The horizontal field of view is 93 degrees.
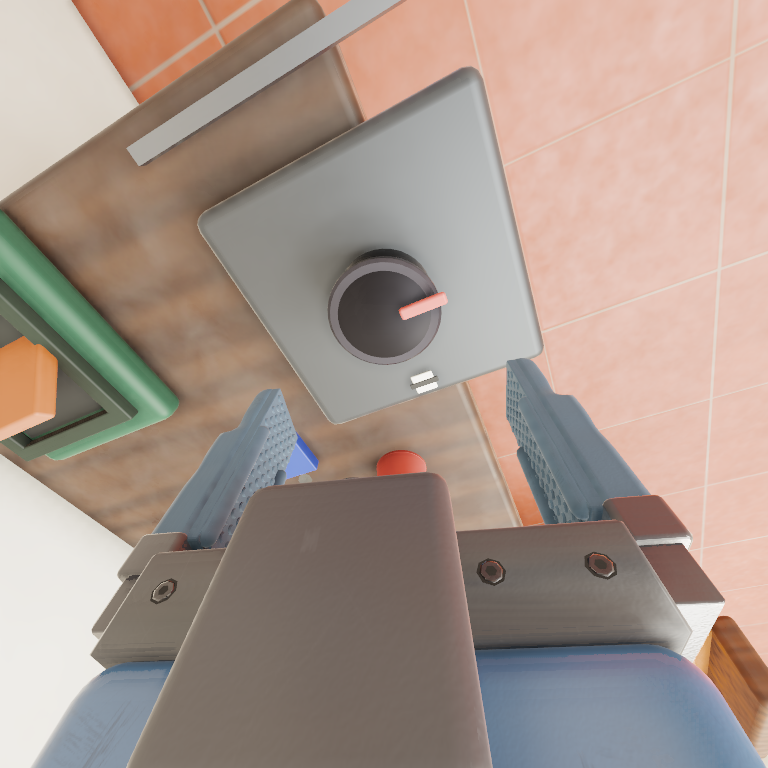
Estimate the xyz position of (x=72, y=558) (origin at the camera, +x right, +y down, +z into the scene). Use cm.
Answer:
(-37.9, 21.2, 44.1)

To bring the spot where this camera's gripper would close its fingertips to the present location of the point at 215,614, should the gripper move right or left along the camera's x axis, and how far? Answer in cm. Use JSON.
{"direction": "left", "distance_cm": 2.3}

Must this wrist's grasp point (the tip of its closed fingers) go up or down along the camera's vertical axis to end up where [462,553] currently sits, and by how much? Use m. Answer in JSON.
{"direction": "down", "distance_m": 0.023}

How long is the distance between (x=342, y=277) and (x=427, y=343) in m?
0.070

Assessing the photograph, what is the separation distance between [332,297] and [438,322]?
0.228 feet

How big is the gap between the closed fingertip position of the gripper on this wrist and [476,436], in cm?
24.5

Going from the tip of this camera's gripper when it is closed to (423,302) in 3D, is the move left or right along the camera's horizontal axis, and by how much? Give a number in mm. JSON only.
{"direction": "right", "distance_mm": 19}

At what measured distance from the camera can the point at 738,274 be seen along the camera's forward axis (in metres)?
1.045

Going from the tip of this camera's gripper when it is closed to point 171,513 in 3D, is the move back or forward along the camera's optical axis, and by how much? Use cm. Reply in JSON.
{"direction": "back", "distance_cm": 5.8}

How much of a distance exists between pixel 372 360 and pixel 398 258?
70mm

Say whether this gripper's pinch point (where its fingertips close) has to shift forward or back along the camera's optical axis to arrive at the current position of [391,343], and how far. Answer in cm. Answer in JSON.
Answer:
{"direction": "forward", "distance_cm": 8.2}

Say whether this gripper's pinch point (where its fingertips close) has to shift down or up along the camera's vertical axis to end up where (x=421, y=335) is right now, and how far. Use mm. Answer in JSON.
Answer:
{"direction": "up", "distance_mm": 40}

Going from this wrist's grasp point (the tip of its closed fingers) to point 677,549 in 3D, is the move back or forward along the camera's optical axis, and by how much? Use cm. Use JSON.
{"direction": "back", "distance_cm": 8.8}

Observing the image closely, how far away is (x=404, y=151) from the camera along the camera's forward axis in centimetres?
21.5

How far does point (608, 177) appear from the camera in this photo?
3.011 ft

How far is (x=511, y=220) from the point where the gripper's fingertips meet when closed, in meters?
0.160

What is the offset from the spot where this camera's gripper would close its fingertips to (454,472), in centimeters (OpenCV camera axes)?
(7.5, 9.2, 25.2)

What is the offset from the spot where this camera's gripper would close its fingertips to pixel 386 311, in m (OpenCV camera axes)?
(-0.003, -0.053, 0.069)

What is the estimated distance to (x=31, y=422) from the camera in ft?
0.890

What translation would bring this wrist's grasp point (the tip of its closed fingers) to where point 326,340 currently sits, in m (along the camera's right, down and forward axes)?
(-0.050, -0.042, 0.129)
